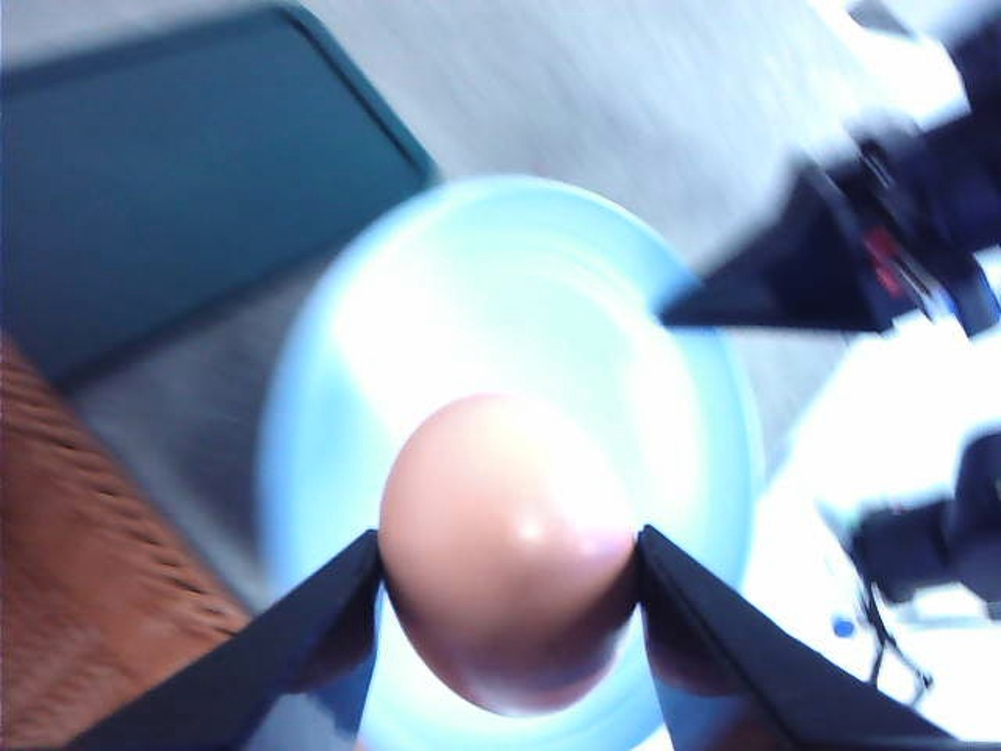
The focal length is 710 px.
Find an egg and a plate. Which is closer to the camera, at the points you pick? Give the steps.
Egg: at (509, 524), depth ≈ 10.2 cm
Plate: at (520, 285), depth ≈ 27.3 cm
Depths: 10.2 < 27.3
Answer: egg
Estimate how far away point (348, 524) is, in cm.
22.9
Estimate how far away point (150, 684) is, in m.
0.264
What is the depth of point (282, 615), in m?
0.093
